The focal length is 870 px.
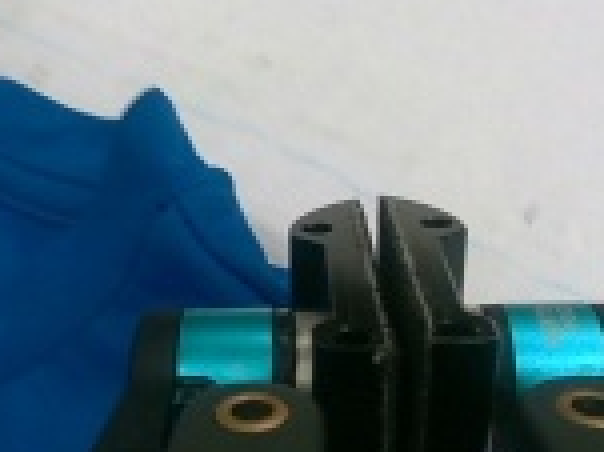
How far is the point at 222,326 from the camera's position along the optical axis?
0.305 ft

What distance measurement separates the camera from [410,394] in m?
0.09

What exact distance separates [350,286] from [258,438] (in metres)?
0.03

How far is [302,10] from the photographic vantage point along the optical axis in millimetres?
226

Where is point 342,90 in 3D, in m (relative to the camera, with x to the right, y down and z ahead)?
(0.009, -0.032, 0.207)

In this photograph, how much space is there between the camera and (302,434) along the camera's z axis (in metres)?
0.07

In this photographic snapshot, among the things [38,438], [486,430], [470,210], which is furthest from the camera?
[470,210]

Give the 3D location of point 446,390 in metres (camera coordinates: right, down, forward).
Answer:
(0.014, 0.016, 0.085)

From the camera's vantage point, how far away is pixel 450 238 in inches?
4.23

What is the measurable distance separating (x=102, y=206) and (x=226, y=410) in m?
0.11

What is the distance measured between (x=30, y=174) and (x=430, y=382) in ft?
0.42

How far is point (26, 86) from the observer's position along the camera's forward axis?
0.21 meters

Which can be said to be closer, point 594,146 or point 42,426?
point 42,426

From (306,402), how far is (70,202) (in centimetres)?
12.0

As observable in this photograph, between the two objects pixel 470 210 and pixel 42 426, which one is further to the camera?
pixel 470 210

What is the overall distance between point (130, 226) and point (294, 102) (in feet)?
0.19

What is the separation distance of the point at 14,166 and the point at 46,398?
0.06 meters

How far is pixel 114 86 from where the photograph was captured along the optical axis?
0.704ft

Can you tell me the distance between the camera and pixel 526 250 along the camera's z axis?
17.3 centimetres

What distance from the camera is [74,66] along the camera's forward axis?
0.22 meters

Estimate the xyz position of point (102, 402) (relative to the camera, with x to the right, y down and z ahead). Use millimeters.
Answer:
(-37, 33, 159)

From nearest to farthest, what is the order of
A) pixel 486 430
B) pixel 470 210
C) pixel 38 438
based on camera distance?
pixel 486 430, pixel 38 438, pixel 470 210
